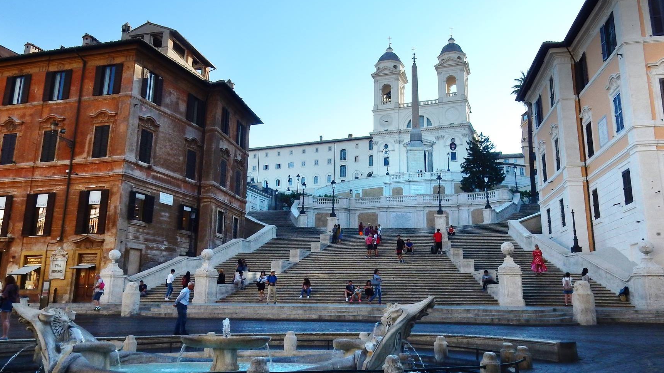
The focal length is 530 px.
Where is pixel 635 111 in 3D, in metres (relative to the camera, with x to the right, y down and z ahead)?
(12.02, -2.99, 20.54)

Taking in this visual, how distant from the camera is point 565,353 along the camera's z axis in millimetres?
9033

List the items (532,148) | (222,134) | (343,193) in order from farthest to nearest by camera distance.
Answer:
(343,193), (532,148), (222,134)

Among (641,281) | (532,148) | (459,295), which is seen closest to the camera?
(641,281)

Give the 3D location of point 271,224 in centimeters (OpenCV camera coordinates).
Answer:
(-501, 316, 4400)

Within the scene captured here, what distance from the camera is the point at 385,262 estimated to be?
26692 millimetres

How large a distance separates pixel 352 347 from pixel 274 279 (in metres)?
13.0

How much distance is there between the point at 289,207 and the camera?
217 feet

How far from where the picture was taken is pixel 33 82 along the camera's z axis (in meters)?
30.8

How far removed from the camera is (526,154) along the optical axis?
243 feet

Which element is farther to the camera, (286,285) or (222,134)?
(222,134)

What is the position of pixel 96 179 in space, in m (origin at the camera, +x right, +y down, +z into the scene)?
(-12.42, -0.38, 27.99)

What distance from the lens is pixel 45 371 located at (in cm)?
771

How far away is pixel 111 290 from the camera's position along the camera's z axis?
23393 millimetres

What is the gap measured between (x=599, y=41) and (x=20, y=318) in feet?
82.2

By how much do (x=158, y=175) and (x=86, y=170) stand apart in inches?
146

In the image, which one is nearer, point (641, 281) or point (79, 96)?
point (641, 281)

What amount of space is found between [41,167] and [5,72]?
6.93 metres

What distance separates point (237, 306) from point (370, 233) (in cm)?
1201

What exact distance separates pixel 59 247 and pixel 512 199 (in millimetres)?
34282

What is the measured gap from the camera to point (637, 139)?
20.2m

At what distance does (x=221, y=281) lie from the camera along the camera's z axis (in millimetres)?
25081

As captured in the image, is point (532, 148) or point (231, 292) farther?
point (532, 148)
